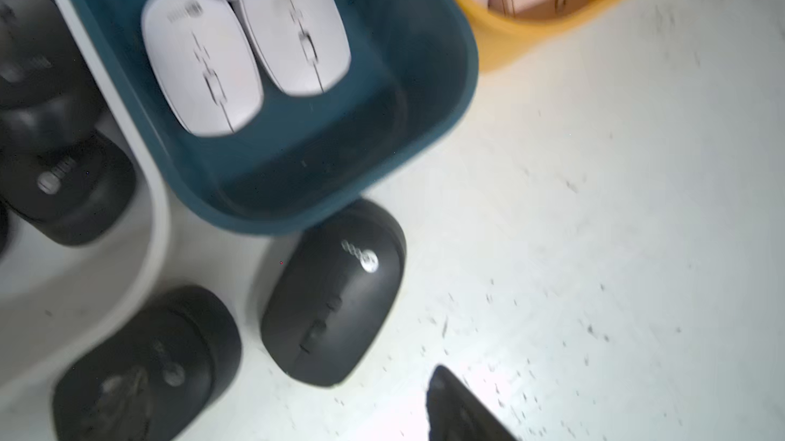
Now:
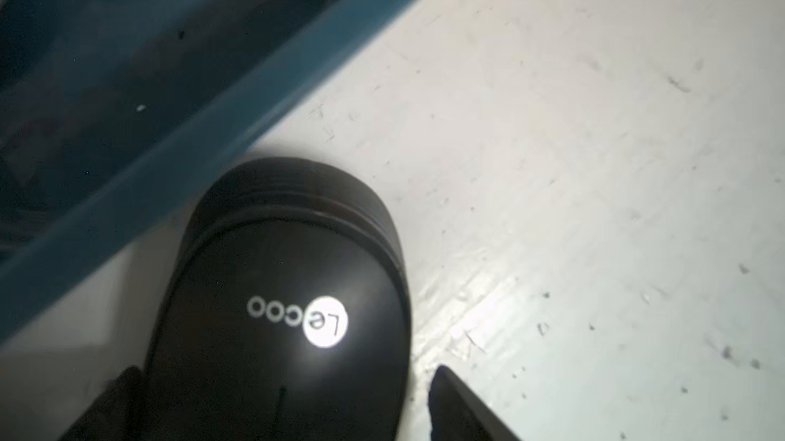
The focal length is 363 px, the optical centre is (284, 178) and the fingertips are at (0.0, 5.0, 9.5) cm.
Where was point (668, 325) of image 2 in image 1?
[557, 309]
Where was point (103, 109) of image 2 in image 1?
[285, 163]
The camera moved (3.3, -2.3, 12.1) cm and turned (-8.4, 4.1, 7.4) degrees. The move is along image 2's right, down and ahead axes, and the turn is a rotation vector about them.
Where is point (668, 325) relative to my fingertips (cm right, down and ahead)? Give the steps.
Same point in image 1: (557, 309)
Lens distortion: small
Without the rotation = (557, 309) rotated by (8.4, -4.1, -7.4) degrees = (520, 216)
Shift in x = 520 - 668 = -148 px
Pixels from centre = 520 - 284 = 236 px
Depth = (focal length * move right - pixels from centre * move ahead) / shift = (363 * 3.3 - 236 * 12.1) / (-148) = (1197.9 - 2855.6) / (-148) = -1657.7 / (-148) = 11.2 cm
Right of the camera ≈ 11.9 cm
Down from the camera ≈ 4.3 cm
From the fingertips = (right, down, depth) - fingertips = (11.9, 4.3, 11.2) - (0.0, 5.0, 9.5) = (11.9, -0.7, 1.7) cm
Between the fingers? no
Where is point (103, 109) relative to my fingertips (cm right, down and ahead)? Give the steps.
Same point in image 1: (285, 163)
Lens distortion: small
Without the rotation = (285, 163) rotated by (8.4, -4.1, -7.4) degrees = (253, 111)
Shift in x = 253 - 103 = 150 px
Pixels from centre = 253 - 284 = -31 px
Depth = (focal length * move right - pixels from centre * move ahead) / shift = (363 * 3.3 - (-31) * 12.1) / 150 = (1197.9 - (-375.1)) / 150 = 1573 / 150 = 10.5 cm
Right of the camera = (x - centre x) * depth / focal length = (103 - 284) * 10.5 / 363 = -5.2 cm
Down from the camera = (y - centre y) * depth / focal length = (109 - 178) * 10.5 / 363 = -2.0 cm
From the fingertips = (right, down, depth) - fingertips = (-5.2, -2.0, 10.5) - (0.0, 5.0, 9.5) = (-5.2, -7.0, 1.0) cm
Between the fingers? no
